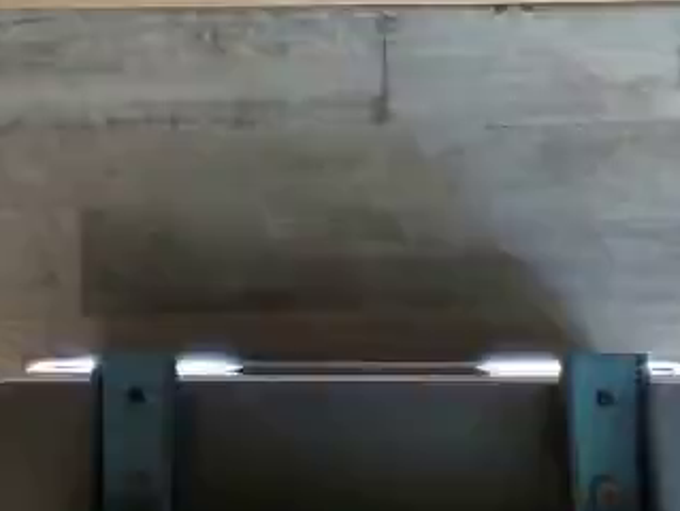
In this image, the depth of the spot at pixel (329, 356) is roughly 1.01 metres.
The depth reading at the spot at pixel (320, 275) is 1.00 metres.
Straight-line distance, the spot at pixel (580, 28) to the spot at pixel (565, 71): 0.03 metres.
